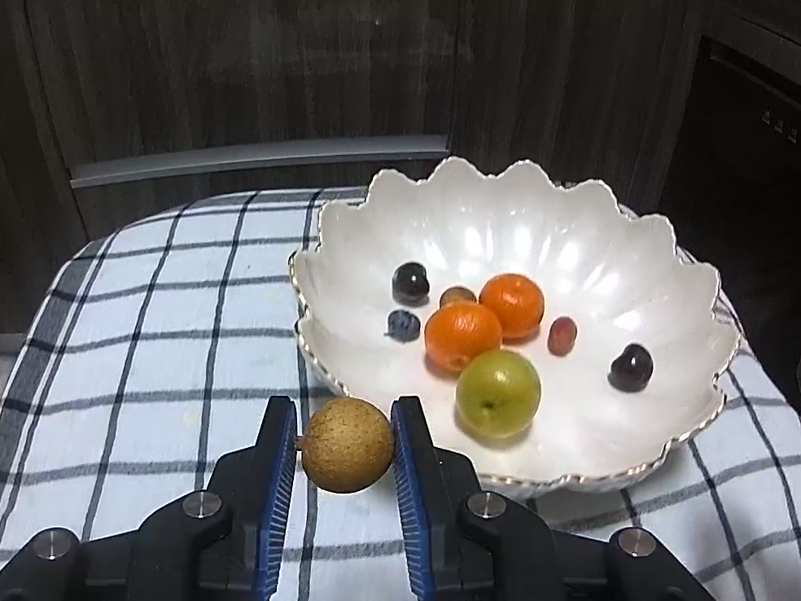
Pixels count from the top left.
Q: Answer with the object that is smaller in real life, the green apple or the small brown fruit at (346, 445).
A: The small brown fruit.
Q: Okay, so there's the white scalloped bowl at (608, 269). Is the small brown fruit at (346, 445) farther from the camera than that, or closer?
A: Closer.
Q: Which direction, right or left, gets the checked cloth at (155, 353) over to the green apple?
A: Right.
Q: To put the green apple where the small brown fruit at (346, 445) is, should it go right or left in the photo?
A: Left.
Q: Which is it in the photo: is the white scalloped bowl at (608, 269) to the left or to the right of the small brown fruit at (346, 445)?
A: Right.
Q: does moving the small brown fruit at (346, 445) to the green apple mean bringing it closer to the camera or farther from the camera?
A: Farther.
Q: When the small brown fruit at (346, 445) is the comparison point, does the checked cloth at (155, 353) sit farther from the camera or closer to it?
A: Farther.
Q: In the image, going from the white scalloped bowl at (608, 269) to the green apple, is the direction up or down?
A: Down.
